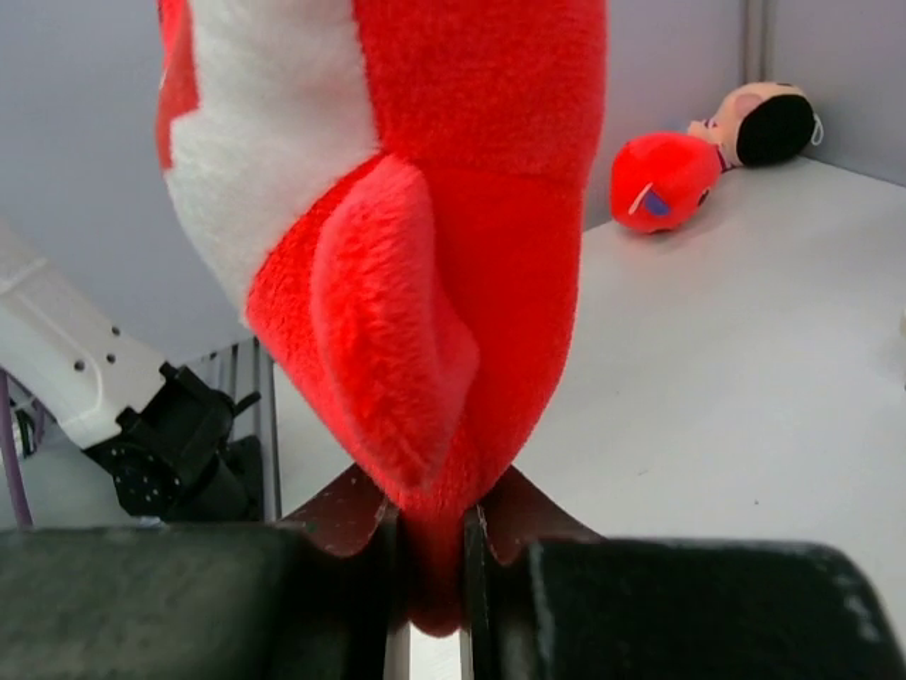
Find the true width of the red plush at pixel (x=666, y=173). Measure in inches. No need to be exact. 4 in
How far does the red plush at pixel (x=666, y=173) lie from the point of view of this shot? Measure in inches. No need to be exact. 23 in
